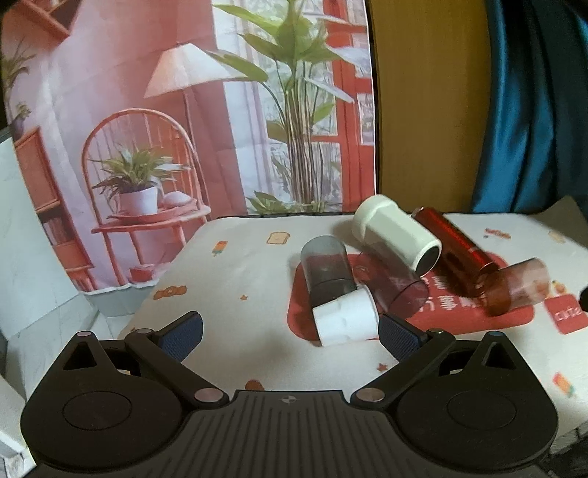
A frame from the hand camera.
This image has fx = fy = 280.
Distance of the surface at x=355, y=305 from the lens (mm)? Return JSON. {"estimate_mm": 283}
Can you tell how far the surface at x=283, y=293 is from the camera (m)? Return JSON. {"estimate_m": 0.390}
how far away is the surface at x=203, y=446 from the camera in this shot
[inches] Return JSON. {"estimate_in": 1.7}
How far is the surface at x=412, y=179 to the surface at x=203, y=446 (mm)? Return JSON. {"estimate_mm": 733}
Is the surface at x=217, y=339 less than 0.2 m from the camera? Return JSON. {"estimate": false}
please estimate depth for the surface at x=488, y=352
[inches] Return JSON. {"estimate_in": 2.7}
